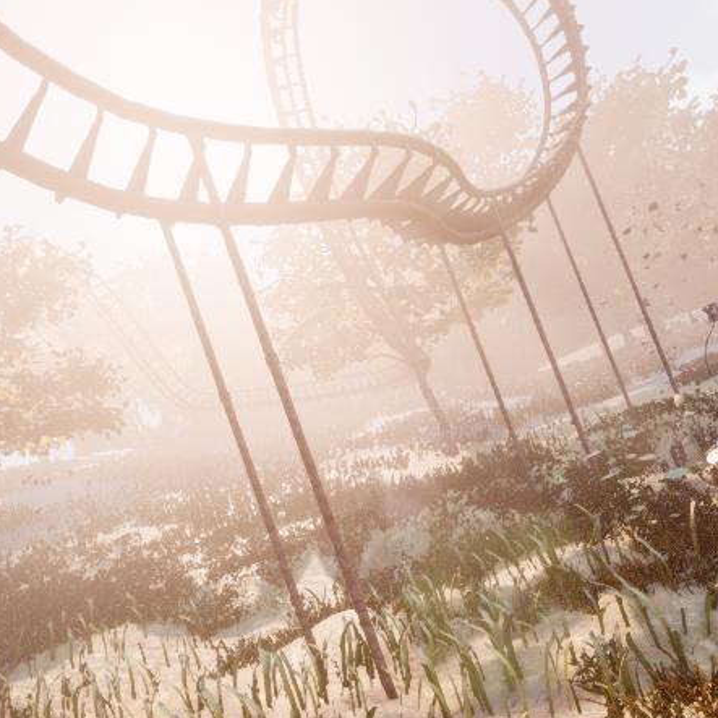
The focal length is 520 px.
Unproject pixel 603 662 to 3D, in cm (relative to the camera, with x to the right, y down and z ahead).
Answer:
(295, 366, 592)

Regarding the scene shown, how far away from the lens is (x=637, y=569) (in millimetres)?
8890

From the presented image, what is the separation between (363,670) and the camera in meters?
9.04

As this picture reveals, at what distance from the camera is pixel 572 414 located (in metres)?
15.5

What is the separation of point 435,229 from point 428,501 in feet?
31.2

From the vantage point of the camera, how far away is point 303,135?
386 inches

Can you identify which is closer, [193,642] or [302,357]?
[193,642]

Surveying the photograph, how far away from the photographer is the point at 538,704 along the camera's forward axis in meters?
6.46

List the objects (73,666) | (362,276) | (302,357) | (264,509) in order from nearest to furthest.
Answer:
(264,509), (73,666), (362,276), (302,357)

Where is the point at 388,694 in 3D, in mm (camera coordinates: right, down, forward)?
(437, 5033, 7292)

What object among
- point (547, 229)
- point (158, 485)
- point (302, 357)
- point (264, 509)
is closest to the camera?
point (264, 509)

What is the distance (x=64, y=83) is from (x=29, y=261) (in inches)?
911

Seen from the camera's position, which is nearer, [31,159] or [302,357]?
[31,159]

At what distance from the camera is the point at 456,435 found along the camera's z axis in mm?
35788

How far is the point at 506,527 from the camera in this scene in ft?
50.8

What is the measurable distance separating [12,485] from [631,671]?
5391 cm

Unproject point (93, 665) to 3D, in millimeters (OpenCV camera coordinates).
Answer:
(-6983, 8053, 12818)

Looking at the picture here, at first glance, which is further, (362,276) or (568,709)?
(362,276)

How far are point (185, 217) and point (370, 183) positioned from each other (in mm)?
21531

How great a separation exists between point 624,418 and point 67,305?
91.5ft

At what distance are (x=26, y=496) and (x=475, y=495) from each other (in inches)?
1664

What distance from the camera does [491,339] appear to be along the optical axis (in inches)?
2819

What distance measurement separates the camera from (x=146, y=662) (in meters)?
13.0
